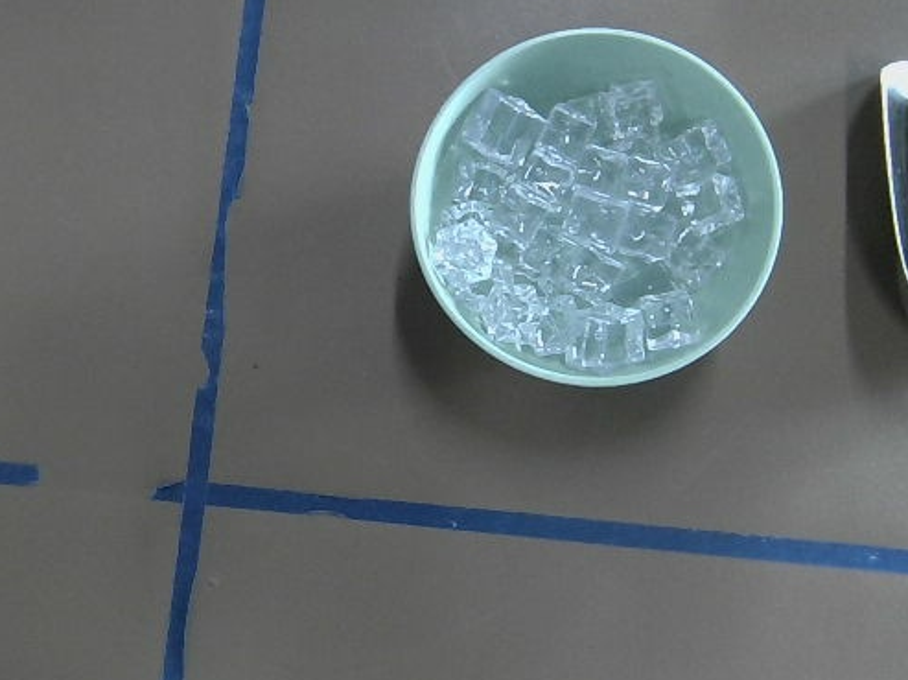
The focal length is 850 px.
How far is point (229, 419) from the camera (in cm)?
37.7
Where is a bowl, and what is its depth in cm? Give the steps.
Location: (555, 67)
Opposite edges: (411, 207), (781, 207)
Size in pixels = 781 − 411 = 370 px
Real size ≈ 13.7 cm
Depth = focal length × real size ÷ size in pixels = 850 × 13.7 ÷ 370 = 31.5 cm
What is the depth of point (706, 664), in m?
0.349
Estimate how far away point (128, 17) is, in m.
0.402
